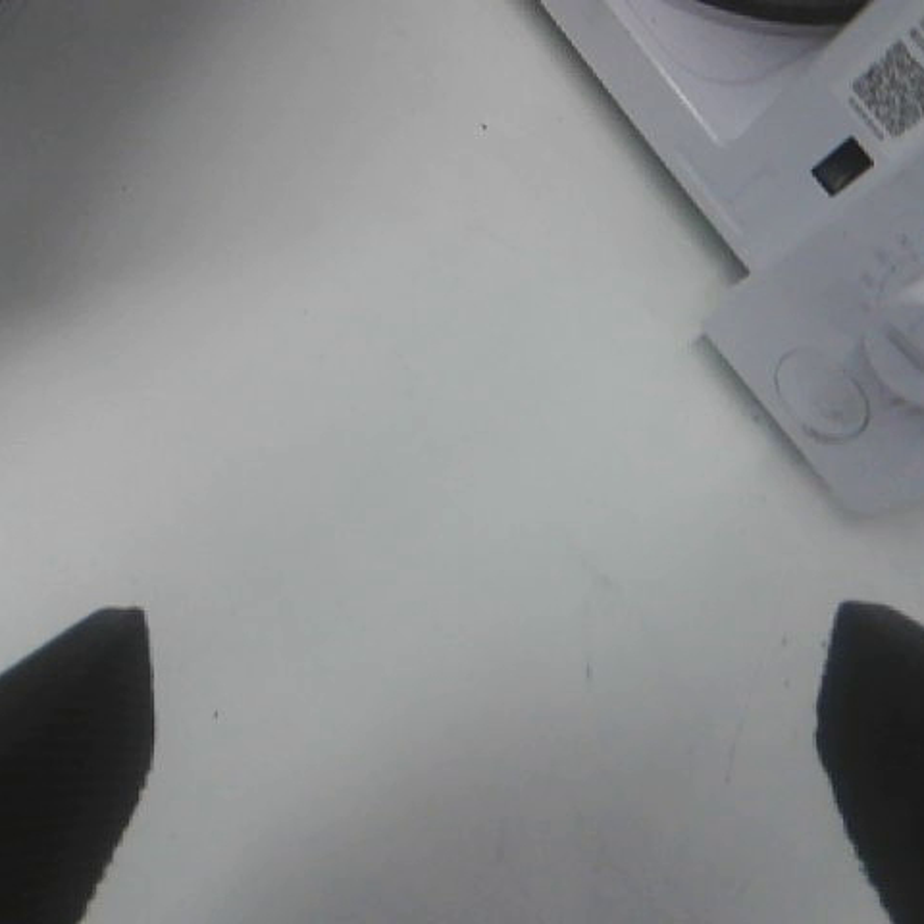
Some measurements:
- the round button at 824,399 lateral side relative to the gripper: right
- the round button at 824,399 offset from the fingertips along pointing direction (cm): 21
